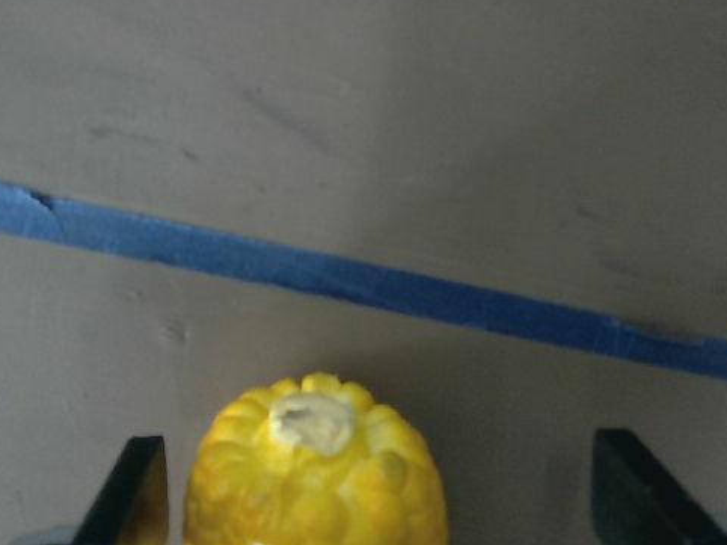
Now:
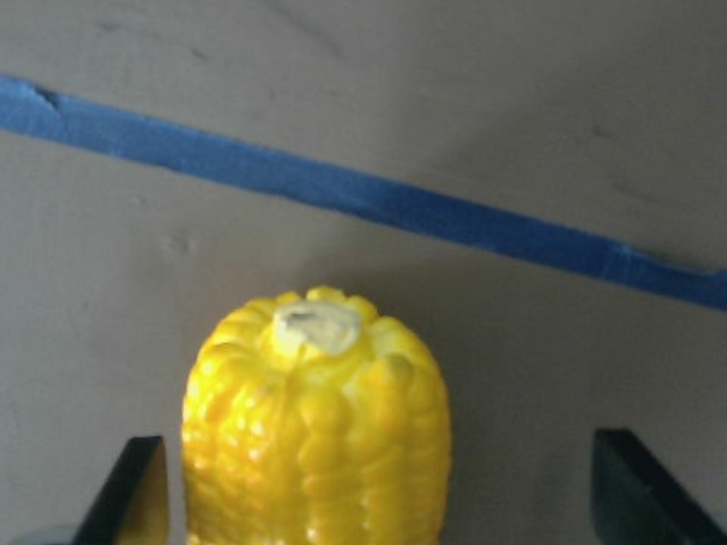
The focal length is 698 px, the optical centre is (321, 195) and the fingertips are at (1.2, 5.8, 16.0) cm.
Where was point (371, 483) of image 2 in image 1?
out of view
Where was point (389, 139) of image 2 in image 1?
[378, 227]
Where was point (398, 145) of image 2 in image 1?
[387, 233]
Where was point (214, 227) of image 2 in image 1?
[209, 316]
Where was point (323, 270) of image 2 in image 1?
[317, 353]
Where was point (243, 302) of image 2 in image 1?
[240, 393]
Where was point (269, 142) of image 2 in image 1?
[260, 234]
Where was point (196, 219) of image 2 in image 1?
[192, 309]
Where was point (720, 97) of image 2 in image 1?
[700, 175]
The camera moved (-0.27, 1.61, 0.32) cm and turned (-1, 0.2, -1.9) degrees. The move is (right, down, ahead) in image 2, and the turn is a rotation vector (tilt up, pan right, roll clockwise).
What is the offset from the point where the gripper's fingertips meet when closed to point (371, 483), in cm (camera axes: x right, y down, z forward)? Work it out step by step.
In image 1: out of view, so can't triangulate
Estimated depth ≈ 11.8 cm
Right of the camera = (x − centre x) × depth ÷ focal length = (371 − 321) × 11.8 ÷ 698 = 0.8 cm
Down from the camera = (y − centre y) × depth ÷ focal length = (483 − 195) × 11.8 ÷ 698 = 4.9 cm
Offset = (right, down, depth) − fingertips = (0.8, 4.9, 11.8) − (1.2, 5.8, 16.0) = (-0.4, -0.9, -4.2) cm
Is that point where the fingertips would close? maybe
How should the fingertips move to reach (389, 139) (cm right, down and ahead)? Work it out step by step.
In image 1: (378, 227)
Lens distortion: small
Without the rotation = (378, 227) rotated by (1, -0.2, 1.9) degrees = (375, 217)
Parallax in y = 217 − 139 = 78 px
Pixels from centre = 217 − 195 = 22 px
Depth = (focal length × move down − pixels from centre × move ahead) ÷ parallax = (698 × 1.61 − 22 × 0.32) ÷ 78 = (1123.78 − 7.04) ÷ 78 = 1116.74 ÷ 78 = 14.3 cm
Right of the camera = (x − centre x) × depth ÷ focal length = (389 − 321) × 14.3 ÷ 698 = 1.4 cm
Down from the camera = (y − centre y) × depth ÷ focal length = (139 − 195) × 14.3 ÷ 698 = -1.1 cm
Offset = (right, down, depth) − fingertips = (1.4, -1.1, 14.3) − (1.2, 5.8, 16.0) = (0.2, -6.9, -1.7) cm
Is that point where the fingertips would close? no
